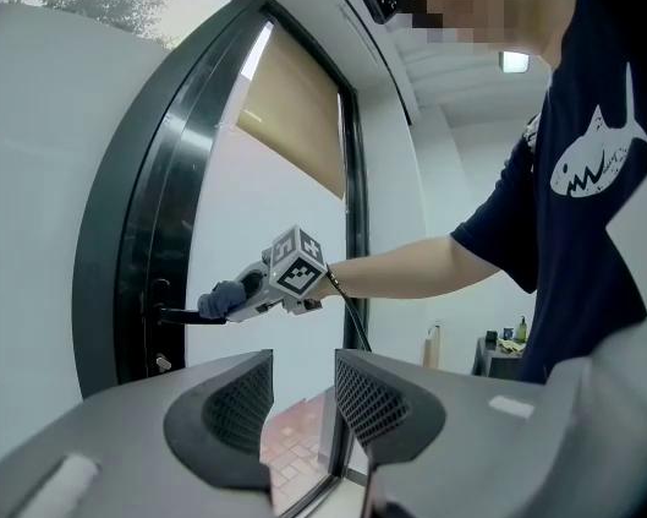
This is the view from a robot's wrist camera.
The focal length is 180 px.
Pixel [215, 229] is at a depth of 0.367 metres.
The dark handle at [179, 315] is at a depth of 0.248 metres.
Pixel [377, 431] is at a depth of 0.070 metres.
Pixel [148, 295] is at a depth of 0.219 metres.
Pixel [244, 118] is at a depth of 0.423 metres.
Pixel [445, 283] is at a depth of 0.282 metres.
